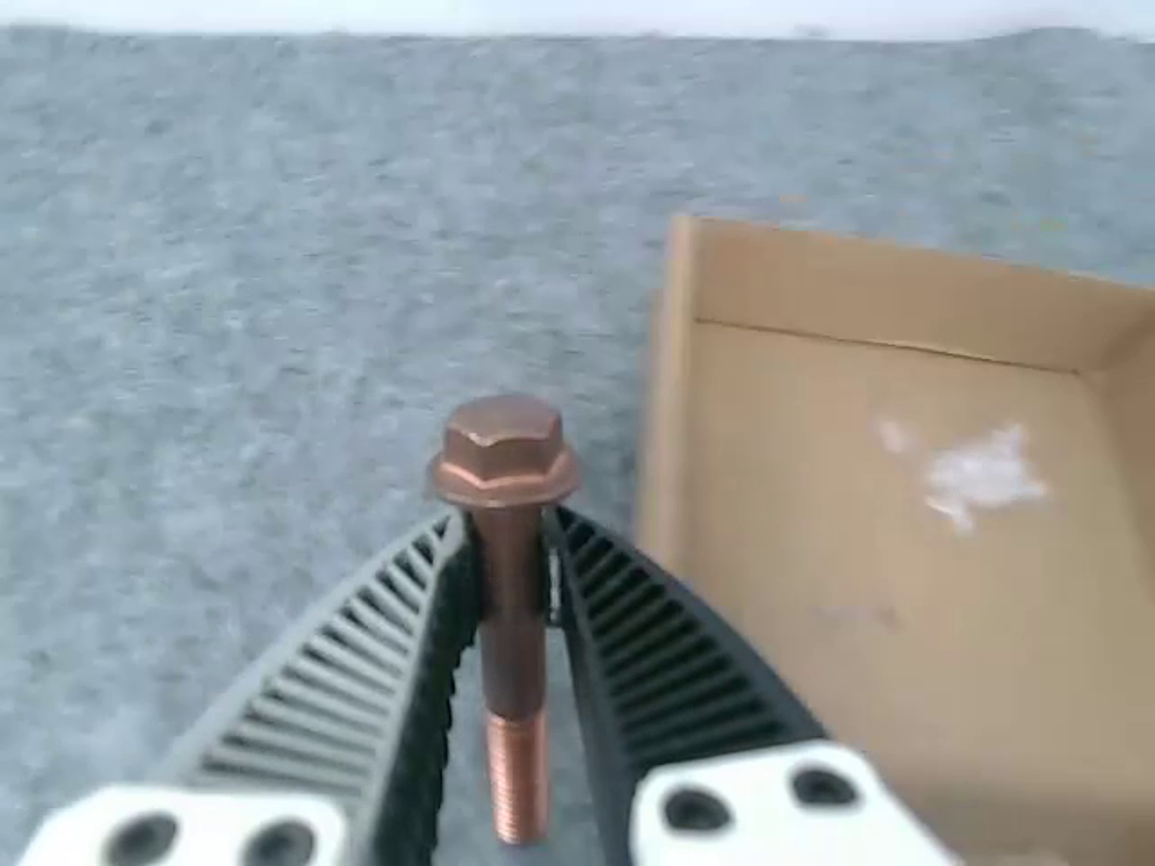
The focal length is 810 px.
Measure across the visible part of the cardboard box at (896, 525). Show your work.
Physical size ≈ 13.9 cm
Edges: (896, 248), (896, 789)
Size in pixels = 789 - 248 = 541 px
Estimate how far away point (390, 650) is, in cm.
9.0
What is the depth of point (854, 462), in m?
0.23
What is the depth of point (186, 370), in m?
0.23
